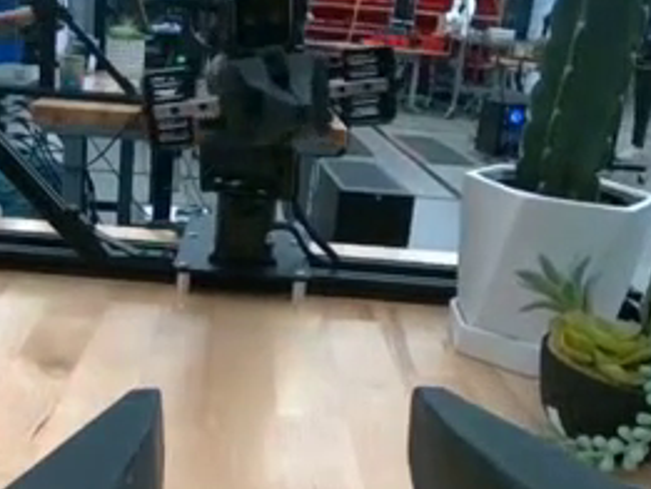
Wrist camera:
Prompt: Compute the depth of pixel (467,26) in camera coordinates. (in meters) Answer in JSON.
Response: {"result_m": 4.82}

Prompt: Compute the depth of pixel (407,190) in camera coordinates. (in meters) Answer in JSON.
Response: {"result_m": 2.72}

Prompt: Compute the depth of pixel (502,350) in camera coordinates. (in meters) Answer in JSON.
Response: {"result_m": 0.65}

Prompt: Compute the depth of pixel (41,198) in camera coordinates. (in meters) Answer in JSON.
Response: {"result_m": 0.73}

Prompt: Compute the depth of pixel (173,280) in camera coordinates. (in meters) Answer in JSON.
Response: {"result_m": 0.75}

Prompt: Compute the depth of pixel (11,76) in camera coordinates. (in meters) Answer in JSON.
Response: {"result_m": 2.18}

Prompt: In the actual world, pixel (467,26) is how far from pixel (173,280), in meters? Answer in JSON.
Response: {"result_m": 4.36}

Prompt: How far away does pixel (370,220) sit from the point where this was shot, in meters? Answer in JSON.
Response: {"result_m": 2.67}

